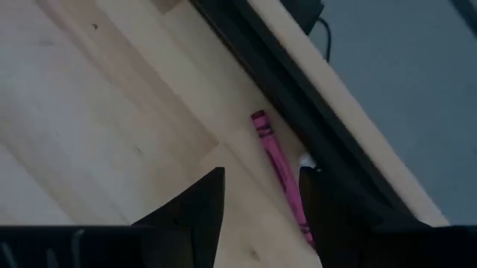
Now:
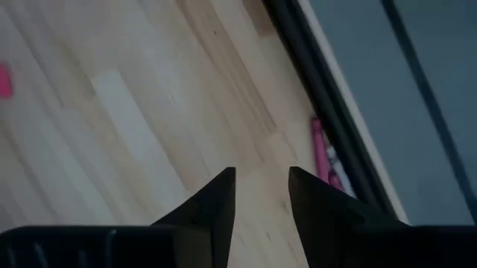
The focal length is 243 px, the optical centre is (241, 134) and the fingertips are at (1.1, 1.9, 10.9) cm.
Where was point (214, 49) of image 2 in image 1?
[99, 49]
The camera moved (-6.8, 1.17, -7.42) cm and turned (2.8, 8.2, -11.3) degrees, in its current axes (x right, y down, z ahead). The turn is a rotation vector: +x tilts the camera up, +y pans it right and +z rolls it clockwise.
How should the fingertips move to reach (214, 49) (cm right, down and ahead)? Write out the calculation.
Same point in image 1: (99, 49)
Lens distortion: small
With the camera's turn undone = (99, 49) rotated by (-2.8, -8.2, 11.3) degrees = (72, 23)
Disparity in x = 72 - 214 = -142 px
Pixels from centre = 72 - 241 = -169 px
Depth = (focal length * move right - pixels from centre * move ahead) / disparity = (243 * (-6.8) - (-169) * (-7.42)) / (-142) = (-1652.4 - 1253.98) / (-142) = -2906.38 / (-142) = 20.5 cm
Right of the camera = (x - centre x) * depth / focal length = (214 - 241) * 20.5 / 243 = -2.3 cm
Down from the camera = (y - centre y) * depth / focal length = (49 - 134) * 20.5 / 243 = -7.2 cm
Offset = (right, down, depth) - fingertips = (-2.3, -7.2, 20.5) - (1.1, 1.9, 10.9) = (-3.4, -9.1, 9.6) cm
Between the fingers? no
